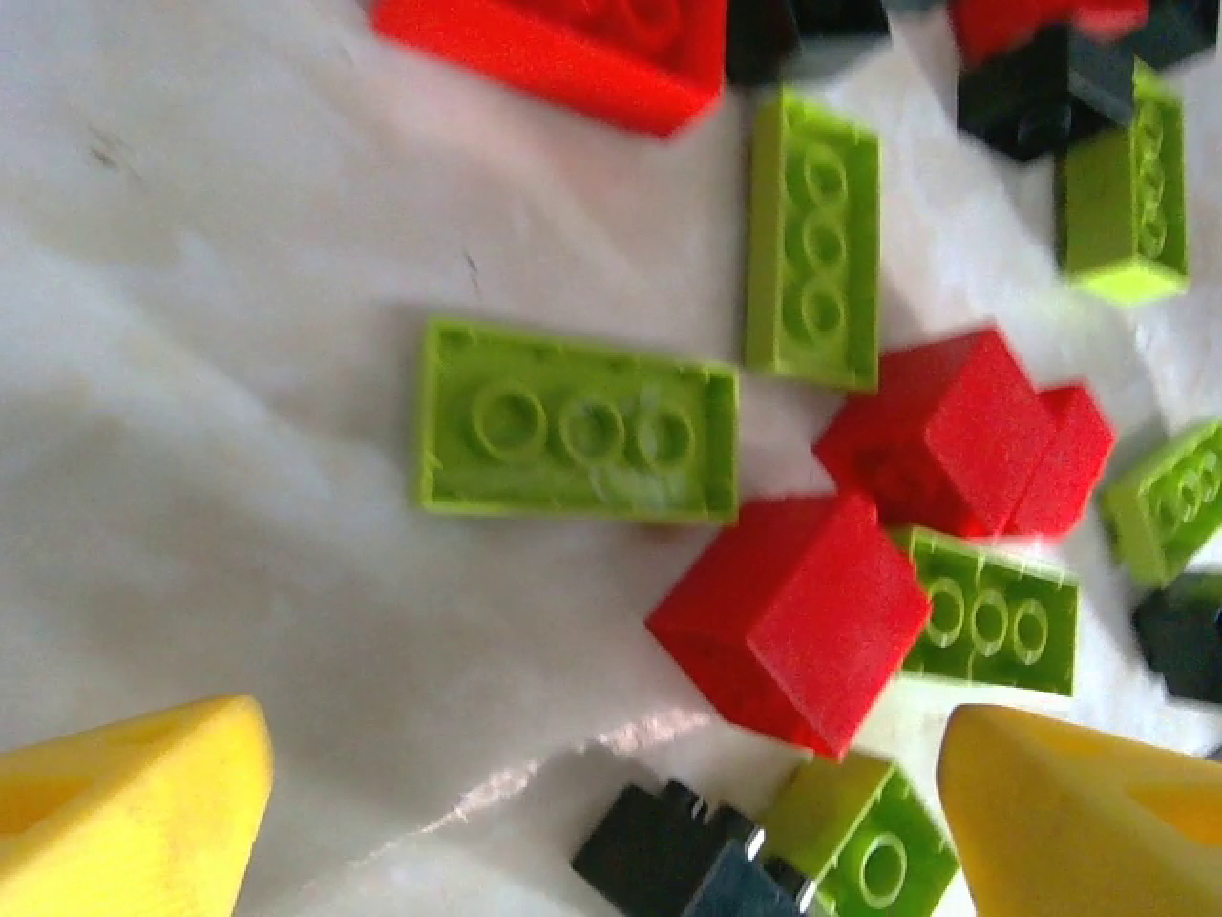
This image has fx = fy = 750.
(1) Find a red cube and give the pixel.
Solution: (x=793, y=612)
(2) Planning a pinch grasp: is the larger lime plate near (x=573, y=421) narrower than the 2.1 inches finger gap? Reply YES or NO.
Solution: YES.
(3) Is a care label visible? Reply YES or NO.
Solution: NO.
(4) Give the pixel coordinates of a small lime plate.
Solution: (x=986, y=612)
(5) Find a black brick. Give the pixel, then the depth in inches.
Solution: (x=669, y=851), 5 inches
